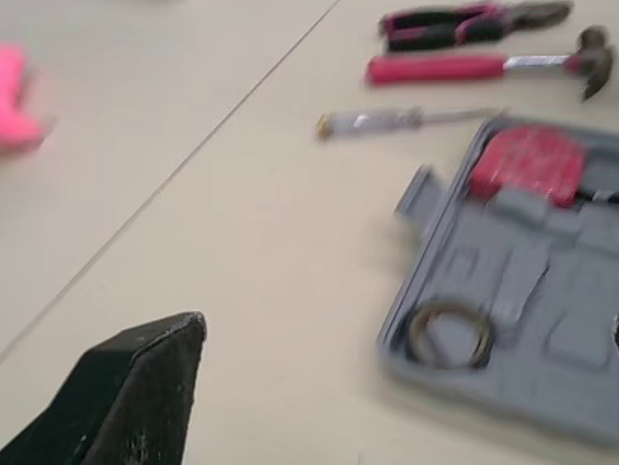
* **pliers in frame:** Y.
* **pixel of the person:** Not in view.
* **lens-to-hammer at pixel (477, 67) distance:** 43.4 cm.
